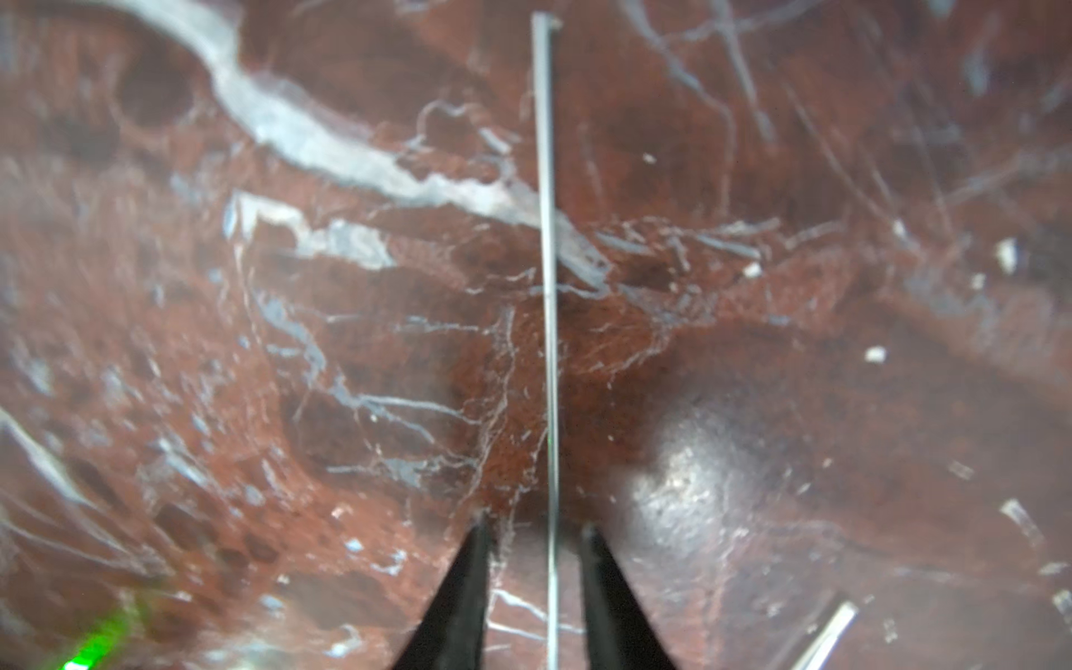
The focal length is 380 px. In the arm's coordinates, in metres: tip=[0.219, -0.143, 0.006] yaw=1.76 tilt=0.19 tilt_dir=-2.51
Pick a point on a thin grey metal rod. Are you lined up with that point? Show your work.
Thin grey metal rod: pixel (548, 261)
Spot straight below the gripper: (531, 539)
Offset right in the picture: about 0.003 m
Offset up in the picture: about 0.068 m
Picture right, in the arm's axes = (cos(yaw), sin(yaw)) = (cos(1.76), sin(1.76)) = (-0.188, 0.982)
Picture up, in the arm's axes = (-sin(yaw), cos(yaw)) = (-0.982, -0.188)
Move = offset right * picture right + offset up * picture up = 0.003 * (-0.188, 0.982) + 0.068 * (-0.982, -0.188) = (-0.067, -0.010) m
New position = tip + move = (0.219, -0.143) + (-0.067, -0.010) = (0.152, -0.153) m
Length of the move = sqrt((-0.067)^2 + (-0.010)^2) = 0.068 m
Lined up (within 0.02 m)? 0.068 >= 0.02, so no
